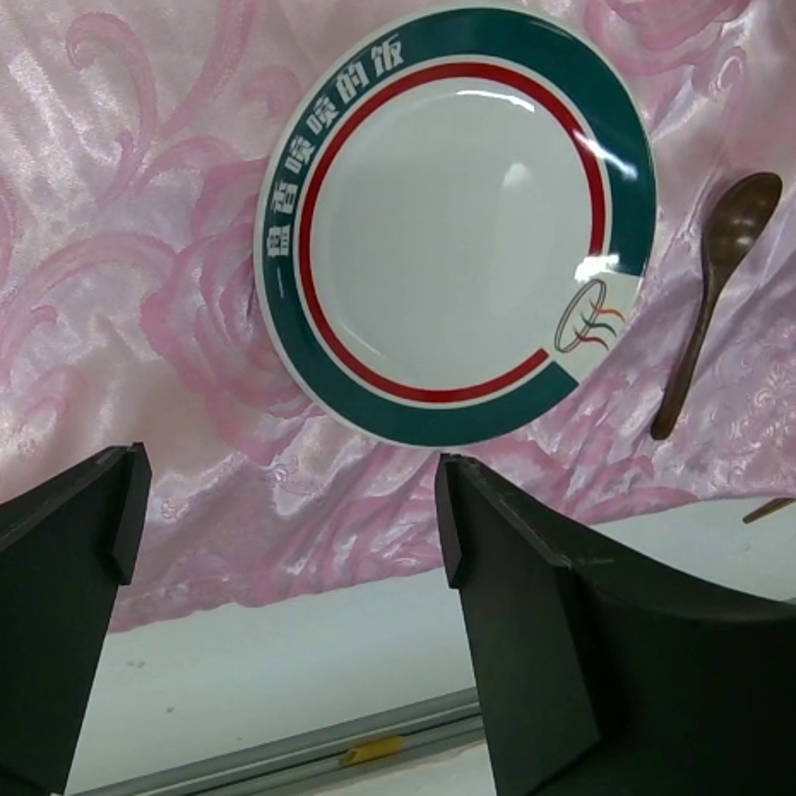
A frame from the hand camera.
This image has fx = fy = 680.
- Determine the left-right offset of the cloth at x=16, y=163 from the fingertips. I need it in centimetres.
= left by 11.1
- how far forward must the claw go to be level with the plate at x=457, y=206
I need it in centimetres. Number only.
= 18.4
- how far in front of the tool tip is the cloth, along the approach
I need it in centimetres. Number only.
= 14.9
- What lateral correction lines the TCP up with the plate in centimetres?
= right by 7.1
